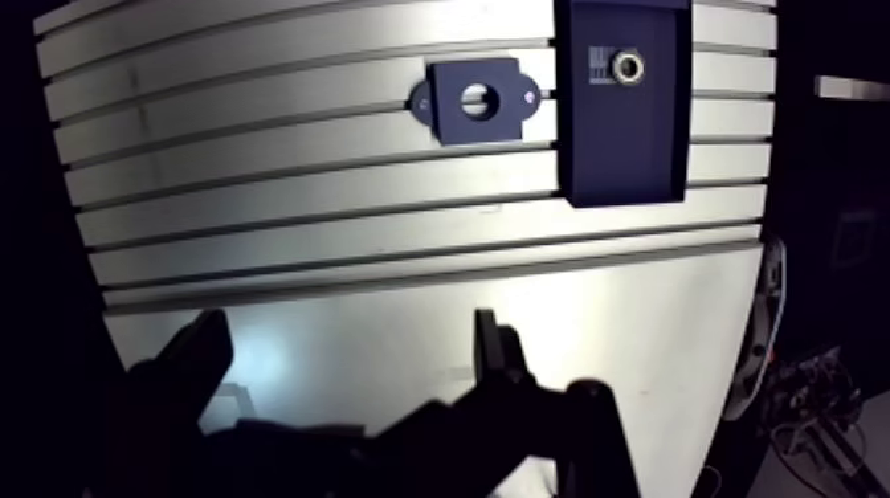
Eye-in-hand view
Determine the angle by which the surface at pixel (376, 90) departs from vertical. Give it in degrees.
90°

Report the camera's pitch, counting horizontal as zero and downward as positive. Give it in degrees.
67°

